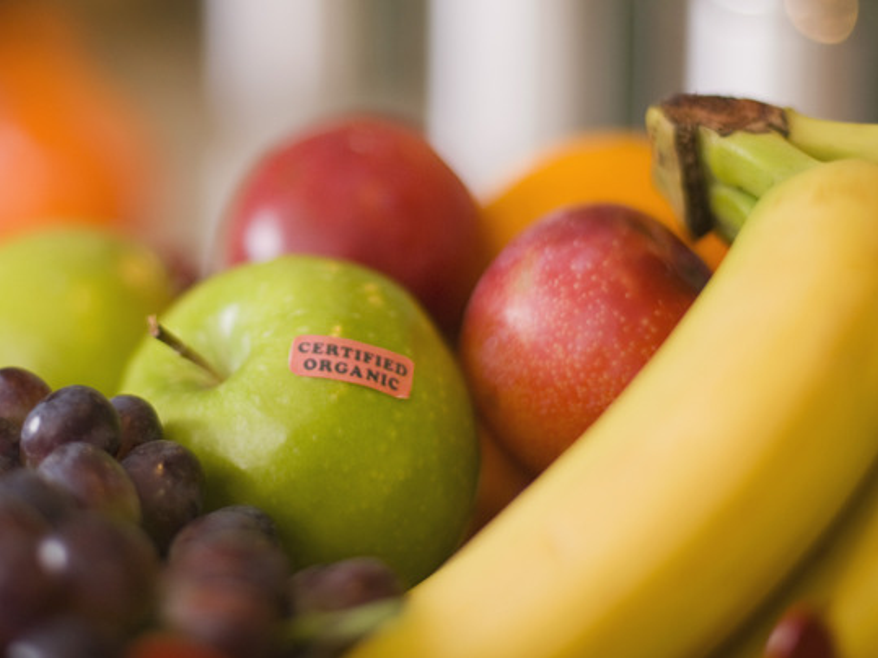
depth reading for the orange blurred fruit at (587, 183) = 45 centimetres
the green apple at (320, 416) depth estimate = 35 centimetres
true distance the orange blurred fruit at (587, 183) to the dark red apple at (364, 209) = 7 centimetres
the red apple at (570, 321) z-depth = 37 centimetres
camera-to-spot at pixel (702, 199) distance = 37 centimetres
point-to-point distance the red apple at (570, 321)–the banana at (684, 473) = 9 centimetres
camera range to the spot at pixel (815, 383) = 29 centimetres
